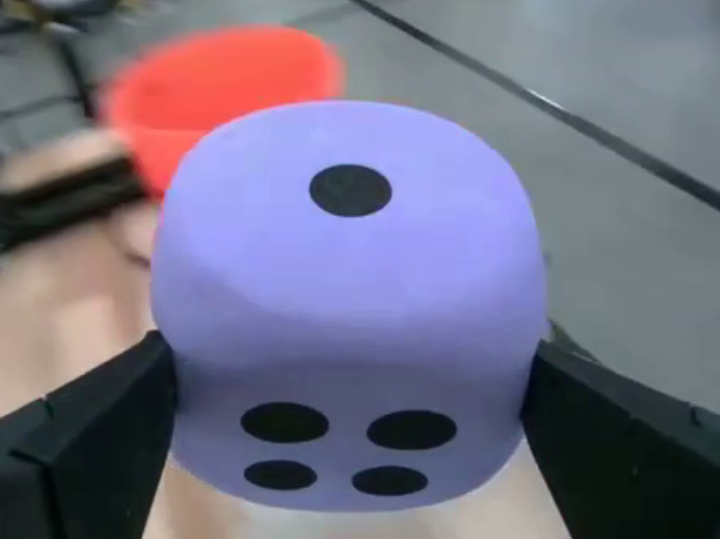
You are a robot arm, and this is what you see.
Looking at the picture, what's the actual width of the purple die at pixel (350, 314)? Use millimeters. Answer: 73 millimeters
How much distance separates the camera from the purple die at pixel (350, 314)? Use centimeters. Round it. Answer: 9 centimeters
